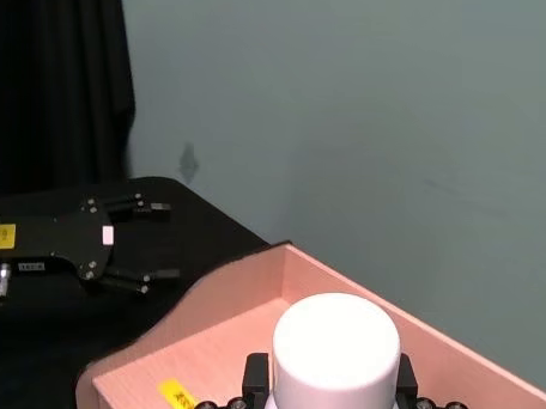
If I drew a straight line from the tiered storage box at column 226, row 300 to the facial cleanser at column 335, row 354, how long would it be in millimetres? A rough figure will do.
271
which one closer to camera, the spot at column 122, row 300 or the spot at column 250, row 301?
spot at column 250, row 301
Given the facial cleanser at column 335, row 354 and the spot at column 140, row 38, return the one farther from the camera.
spot at column 140, row 38
